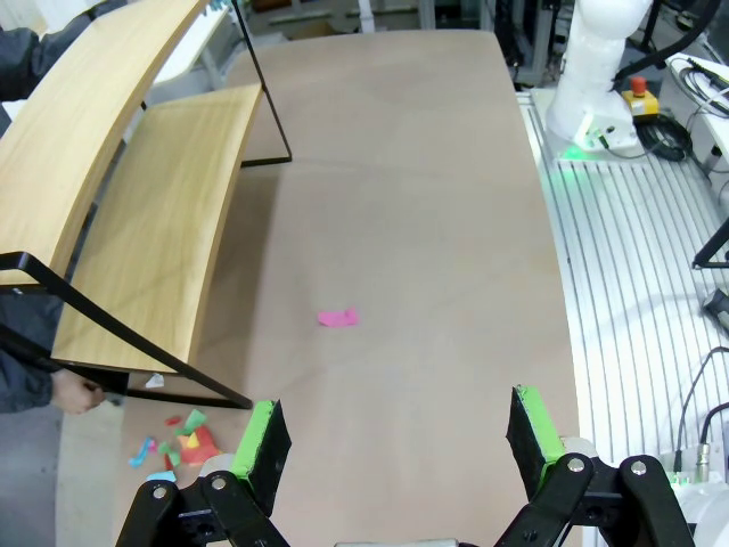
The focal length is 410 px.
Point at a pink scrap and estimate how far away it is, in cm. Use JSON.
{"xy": [347, 318], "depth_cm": 52.1}
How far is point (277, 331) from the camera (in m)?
0.523
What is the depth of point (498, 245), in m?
0.545
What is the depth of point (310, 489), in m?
0.428
